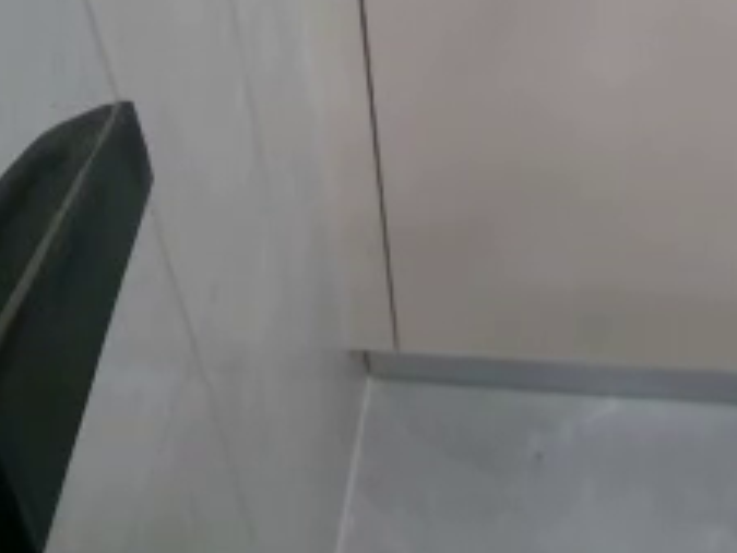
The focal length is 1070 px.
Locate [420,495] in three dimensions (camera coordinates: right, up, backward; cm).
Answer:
(4.1, -16.3, -82.0)

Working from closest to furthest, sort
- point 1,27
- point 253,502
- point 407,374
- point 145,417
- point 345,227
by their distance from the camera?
point 1,27, point 145,417, point 253,502, point 345,227, point 407,374

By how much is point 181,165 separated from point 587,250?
1.144 ft

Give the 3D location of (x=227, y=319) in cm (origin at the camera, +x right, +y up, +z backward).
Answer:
(-5.7, -1.7, -45.4)

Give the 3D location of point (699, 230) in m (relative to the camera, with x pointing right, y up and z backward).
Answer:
(0.201, 0.028, -0.634)

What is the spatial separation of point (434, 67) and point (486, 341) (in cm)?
24.2

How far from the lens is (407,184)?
638mm

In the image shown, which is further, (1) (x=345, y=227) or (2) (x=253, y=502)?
(1) (x=345, y=227)

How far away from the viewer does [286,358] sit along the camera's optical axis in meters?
0.570

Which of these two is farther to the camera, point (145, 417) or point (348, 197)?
point (348, 197)

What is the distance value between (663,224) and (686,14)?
15.3 centimetres

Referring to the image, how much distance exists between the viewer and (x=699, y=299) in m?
0.681

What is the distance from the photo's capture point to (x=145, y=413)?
0.367 metres

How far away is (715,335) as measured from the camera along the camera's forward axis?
708mm

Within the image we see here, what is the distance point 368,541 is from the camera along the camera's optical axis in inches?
31.46

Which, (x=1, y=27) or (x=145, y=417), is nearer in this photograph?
(x=1, y=27)

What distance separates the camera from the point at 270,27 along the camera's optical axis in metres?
0.480

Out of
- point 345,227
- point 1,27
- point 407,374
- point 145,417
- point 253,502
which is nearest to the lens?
point 1,27

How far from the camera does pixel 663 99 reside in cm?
56.1

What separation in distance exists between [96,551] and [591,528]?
522 millimetres

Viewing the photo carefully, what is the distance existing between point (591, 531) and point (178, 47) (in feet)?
1.814

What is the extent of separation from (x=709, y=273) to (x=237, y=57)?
36.5cm

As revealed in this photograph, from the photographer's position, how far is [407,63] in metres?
0.567
